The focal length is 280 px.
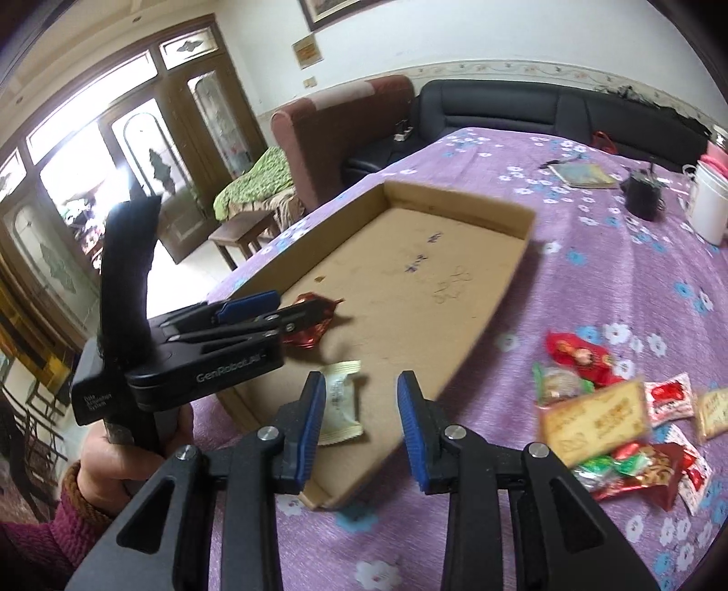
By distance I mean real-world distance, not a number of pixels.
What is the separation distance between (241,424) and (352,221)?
0.26 meters

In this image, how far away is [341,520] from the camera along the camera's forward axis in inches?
5.12

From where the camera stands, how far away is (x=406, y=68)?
1363 mm

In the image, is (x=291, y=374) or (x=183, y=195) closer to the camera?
(x=291, y=374)

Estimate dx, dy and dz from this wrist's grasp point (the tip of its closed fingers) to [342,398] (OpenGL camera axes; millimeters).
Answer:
(-13, -23, -45)

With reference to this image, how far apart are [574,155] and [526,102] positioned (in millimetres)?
973

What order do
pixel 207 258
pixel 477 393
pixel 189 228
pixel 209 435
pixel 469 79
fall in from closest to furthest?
1. pixel 477 393
2. pixel 209 435
3. pixel 469 79
4. pixel 207 258
5. pixel 189 228

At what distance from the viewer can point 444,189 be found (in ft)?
0.97

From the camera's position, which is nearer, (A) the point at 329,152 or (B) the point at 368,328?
(B) the point at 368,328

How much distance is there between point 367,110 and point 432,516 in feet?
5.43

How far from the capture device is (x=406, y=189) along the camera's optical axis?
0.34 metres

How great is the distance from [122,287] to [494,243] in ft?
1.00

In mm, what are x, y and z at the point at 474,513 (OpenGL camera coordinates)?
(25, -47, -46)

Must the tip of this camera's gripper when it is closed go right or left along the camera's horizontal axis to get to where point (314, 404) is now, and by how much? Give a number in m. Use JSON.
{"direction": "left", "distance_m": 0.018}

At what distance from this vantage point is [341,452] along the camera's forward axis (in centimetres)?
16.4

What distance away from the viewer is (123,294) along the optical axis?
93mm

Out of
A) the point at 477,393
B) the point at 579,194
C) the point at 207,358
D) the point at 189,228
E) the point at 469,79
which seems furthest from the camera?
the point at 189,228

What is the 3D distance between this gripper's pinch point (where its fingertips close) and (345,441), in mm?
67

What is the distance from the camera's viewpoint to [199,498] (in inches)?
2.03

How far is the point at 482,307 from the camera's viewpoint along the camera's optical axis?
0.21 m

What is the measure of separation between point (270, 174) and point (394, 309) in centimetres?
228.6

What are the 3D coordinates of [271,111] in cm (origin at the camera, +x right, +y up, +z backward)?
(-100.9, 216.6, -244.5)

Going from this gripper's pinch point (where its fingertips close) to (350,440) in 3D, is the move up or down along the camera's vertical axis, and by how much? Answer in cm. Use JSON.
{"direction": "down", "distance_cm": 5.2}

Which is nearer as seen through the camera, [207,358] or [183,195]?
[207,358]

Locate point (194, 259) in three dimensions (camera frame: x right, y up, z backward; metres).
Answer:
(-1.673, 0.458, -2.420)

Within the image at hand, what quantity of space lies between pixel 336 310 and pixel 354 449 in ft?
0.42

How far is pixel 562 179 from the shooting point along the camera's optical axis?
0.32m
